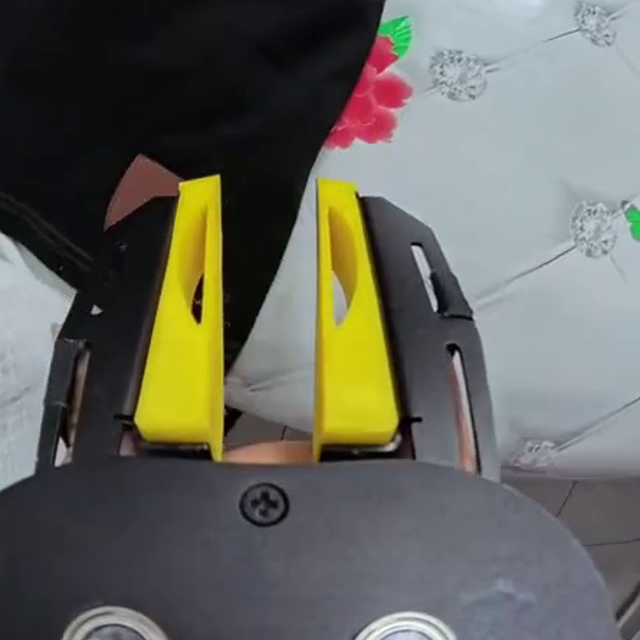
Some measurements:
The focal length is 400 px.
depth from camera for point column 341, row 26 -> Point column 341, row 26 appears at a camera distance of 0.211 m.
How far from the camera would you say point column 501, row 163 is? -> Relative to the camera, point column 501, row 163 sits at a depth of 0.227 m.
depth of point column 393, row 138 -> In camera coordinates, point column 393, row 138 has a depth of 0.227 m.
What distance is point column 253, row 19 from the camera at? -> From where the picture was taken, point column 253, row 19 is about 0.203 m away.
